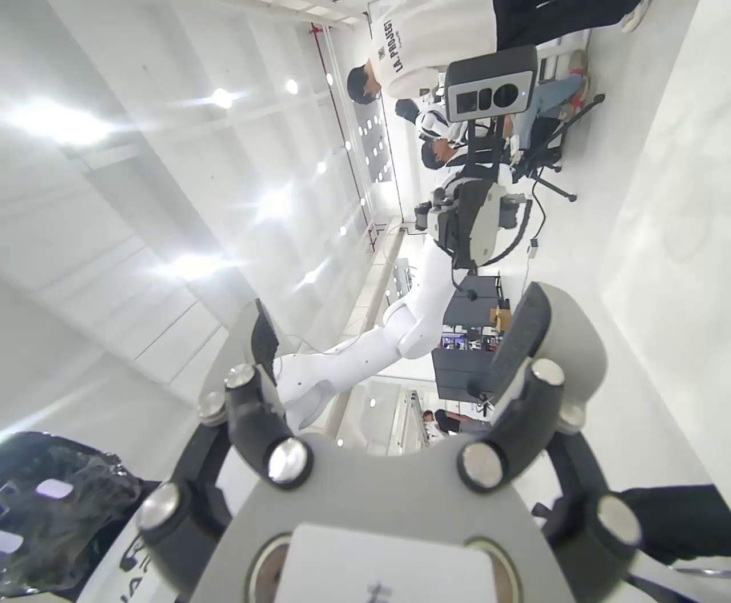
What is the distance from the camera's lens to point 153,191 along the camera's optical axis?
10.729ft

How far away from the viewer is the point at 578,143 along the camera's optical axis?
2.08 m

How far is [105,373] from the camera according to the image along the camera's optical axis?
114.09 inches

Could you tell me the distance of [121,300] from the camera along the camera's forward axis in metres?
2.83

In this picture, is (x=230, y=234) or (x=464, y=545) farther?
(x=230, y=234)

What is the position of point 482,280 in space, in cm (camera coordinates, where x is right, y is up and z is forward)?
(181.8, 2.0, 487.6)

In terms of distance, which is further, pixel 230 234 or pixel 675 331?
pixel 230 234

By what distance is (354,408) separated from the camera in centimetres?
601.4

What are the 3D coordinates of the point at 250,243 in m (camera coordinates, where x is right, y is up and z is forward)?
(-2.352, 0.655, 4.345)

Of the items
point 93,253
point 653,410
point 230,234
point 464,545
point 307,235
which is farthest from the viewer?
point 307,235

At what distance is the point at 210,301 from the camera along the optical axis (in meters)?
3.87

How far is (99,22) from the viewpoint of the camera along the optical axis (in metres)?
2.58

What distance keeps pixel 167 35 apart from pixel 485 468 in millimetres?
5346

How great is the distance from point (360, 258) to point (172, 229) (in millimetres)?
4623

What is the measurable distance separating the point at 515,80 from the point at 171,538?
323 millimetres

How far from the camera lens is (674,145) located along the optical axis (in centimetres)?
37.9

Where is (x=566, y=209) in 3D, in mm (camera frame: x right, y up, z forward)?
(1671, 675, 2365)

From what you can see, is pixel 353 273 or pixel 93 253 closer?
pixel 93 253

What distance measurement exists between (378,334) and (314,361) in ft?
0.50

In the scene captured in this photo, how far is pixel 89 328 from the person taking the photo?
2.56 m

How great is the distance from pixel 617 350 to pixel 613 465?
789 millimetres

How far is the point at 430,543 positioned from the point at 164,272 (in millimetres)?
4344

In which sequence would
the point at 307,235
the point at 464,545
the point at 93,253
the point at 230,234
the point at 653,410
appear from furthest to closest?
the point at 307,235
the point at 230,234
the point at 93,253
the point at 653,410
the point at 464,545
